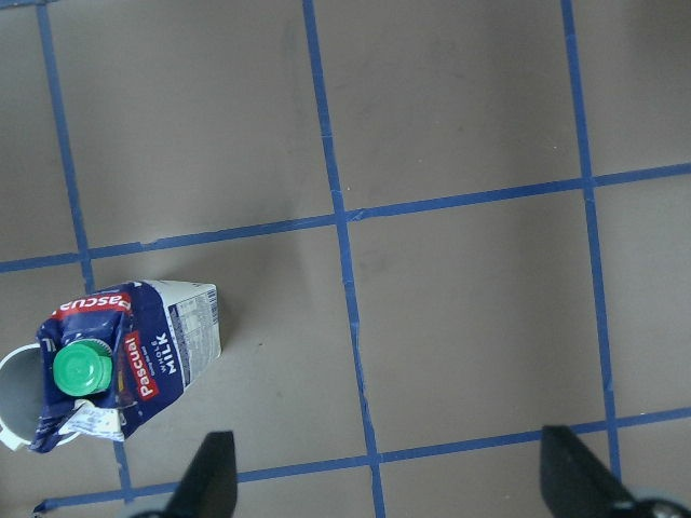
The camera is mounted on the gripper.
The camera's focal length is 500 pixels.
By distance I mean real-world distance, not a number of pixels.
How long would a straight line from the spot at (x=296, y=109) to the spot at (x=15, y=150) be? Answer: 265 millimetres
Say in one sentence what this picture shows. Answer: A view from above of a green-capped carton and a white cup on a grey-brown surface divided by blue lines, with dark gripper fingers at the bottom edge.
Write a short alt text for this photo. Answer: A carton and a white cup sit at the left of a surface marked with a blue grid.
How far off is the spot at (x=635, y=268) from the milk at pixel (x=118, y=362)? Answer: 457 millimetres
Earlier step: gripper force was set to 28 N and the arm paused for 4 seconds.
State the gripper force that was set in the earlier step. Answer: 28 N
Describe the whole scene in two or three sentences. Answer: A carton with a green cap and a dark blue, white and red design stands at the left, with a white cup partly hidden behind it. The surface is greyish-brown and marked with a grid of blue lines, and most of it is empty. Two dark, blurry gripper fingers show at the bottom edge.
